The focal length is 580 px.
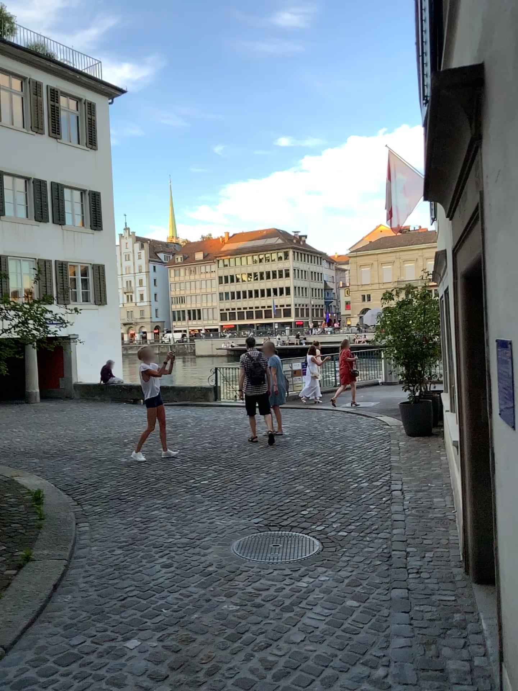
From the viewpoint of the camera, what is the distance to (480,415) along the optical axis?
3.55 m

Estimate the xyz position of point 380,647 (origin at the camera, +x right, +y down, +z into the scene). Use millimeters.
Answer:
(637, 1611, 2998)

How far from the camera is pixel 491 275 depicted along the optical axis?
2.07 metres

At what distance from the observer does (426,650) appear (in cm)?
296

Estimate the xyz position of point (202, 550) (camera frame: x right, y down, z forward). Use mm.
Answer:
(-422, 1615, 4379)

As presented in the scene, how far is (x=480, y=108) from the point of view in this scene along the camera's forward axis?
205cm

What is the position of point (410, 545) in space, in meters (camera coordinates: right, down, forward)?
(1.16, 1.58, 4.40)

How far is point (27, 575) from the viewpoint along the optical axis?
12.5ft

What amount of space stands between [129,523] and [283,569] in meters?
1.62

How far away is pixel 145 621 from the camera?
330 cm

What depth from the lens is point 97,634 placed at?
3.15 m

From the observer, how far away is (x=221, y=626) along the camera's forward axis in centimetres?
323

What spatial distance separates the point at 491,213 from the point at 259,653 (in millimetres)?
2403

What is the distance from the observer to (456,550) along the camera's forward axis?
4.25 meters
